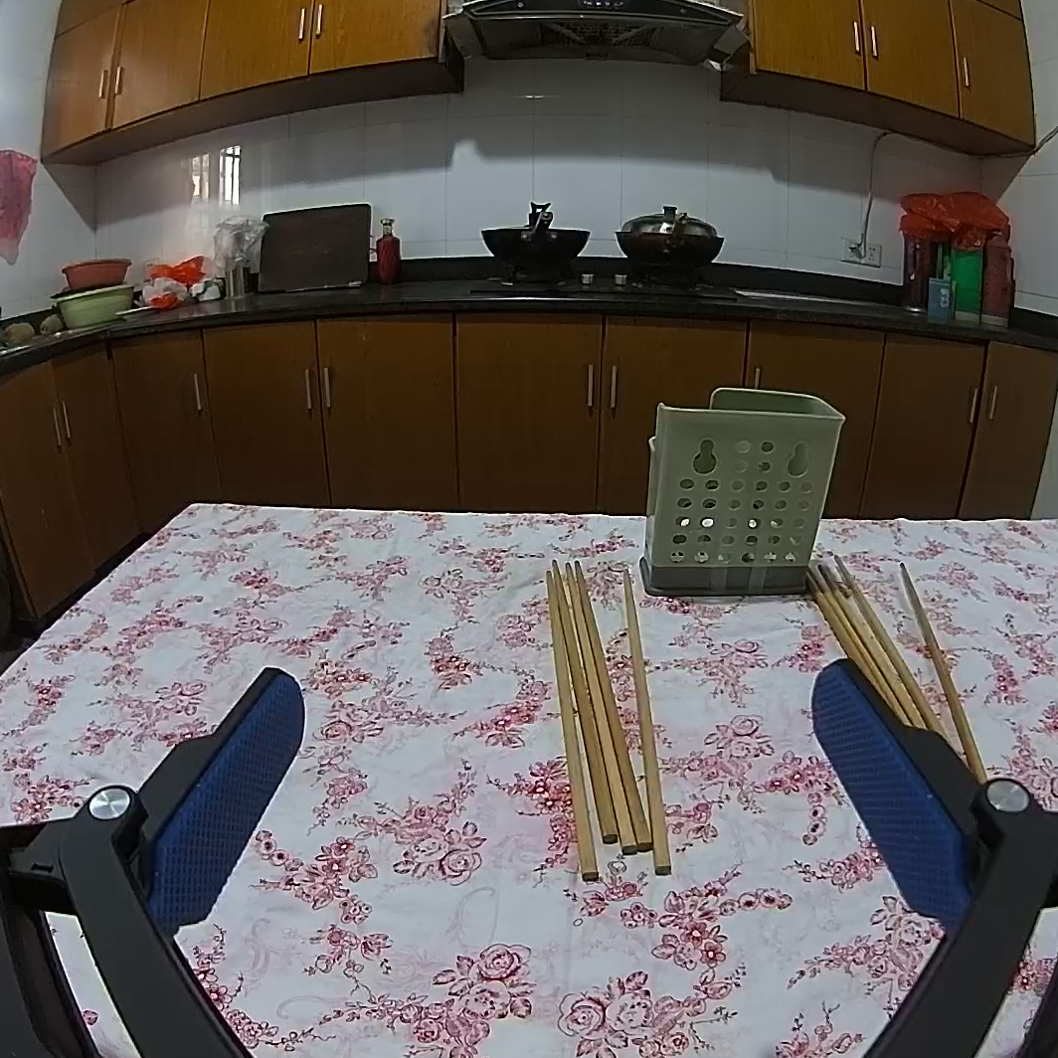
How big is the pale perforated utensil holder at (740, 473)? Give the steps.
True size ≈ 15.7 cm
Opposite edges: (737, 593), (749, 390)
Size in the image = √((749 − 737)² + (593 − 390)²) = 203 px
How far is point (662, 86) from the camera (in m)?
1.78
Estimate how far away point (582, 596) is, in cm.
44.6
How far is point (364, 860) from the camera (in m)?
0.23
